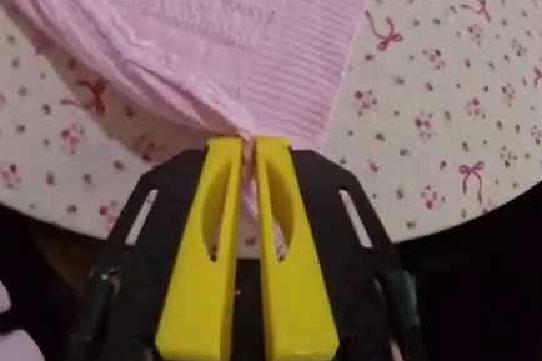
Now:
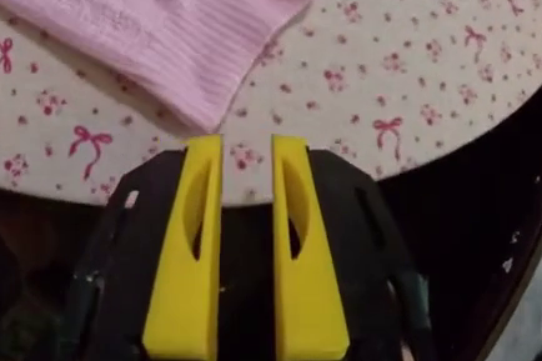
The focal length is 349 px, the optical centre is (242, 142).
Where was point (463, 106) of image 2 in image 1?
[535, 147]
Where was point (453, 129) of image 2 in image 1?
[527, 169]
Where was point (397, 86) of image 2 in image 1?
[478, 131]
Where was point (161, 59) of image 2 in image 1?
[264, 107]
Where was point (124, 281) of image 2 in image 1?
on the gripper
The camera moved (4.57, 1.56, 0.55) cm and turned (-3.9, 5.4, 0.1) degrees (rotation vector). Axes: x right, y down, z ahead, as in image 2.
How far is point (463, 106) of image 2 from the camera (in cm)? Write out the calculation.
Match in image 1: (535, 147)
Lens distortion: too large to triangulate
Estimated depth ≈ 26.1 cm
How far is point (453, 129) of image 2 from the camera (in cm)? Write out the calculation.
Match in image 1: (527, 169)
Lens distortion: too large to triangulate
Estimated depth ≈ 25.8 cm
